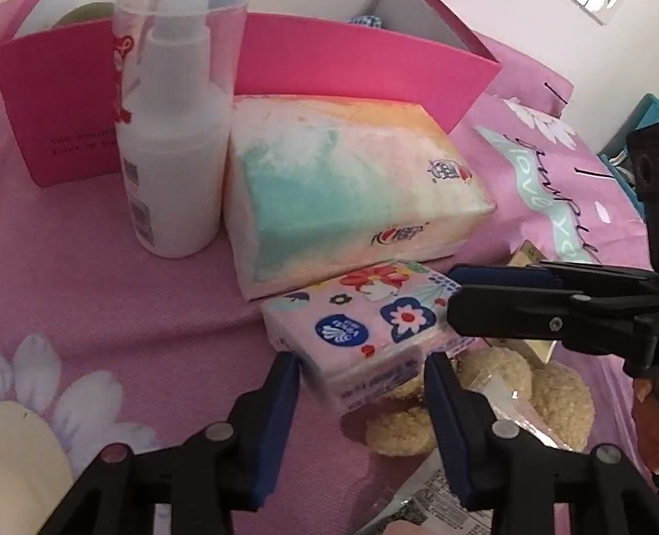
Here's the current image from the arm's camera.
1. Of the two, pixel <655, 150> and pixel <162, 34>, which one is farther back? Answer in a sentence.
Pixel <655, 150> is further away.
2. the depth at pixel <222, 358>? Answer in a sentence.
Pixel <222, 358> sits about 14.2 centimetres away.
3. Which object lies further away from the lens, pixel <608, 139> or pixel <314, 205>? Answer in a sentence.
Pixel <608, 139> sits farther back.
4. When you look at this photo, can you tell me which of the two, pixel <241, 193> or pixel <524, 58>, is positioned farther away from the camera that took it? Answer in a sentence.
Pixel <524, 58> is more distant.
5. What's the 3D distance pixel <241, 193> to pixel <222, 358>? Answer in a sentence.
That's roughly 6.6 centimetres.
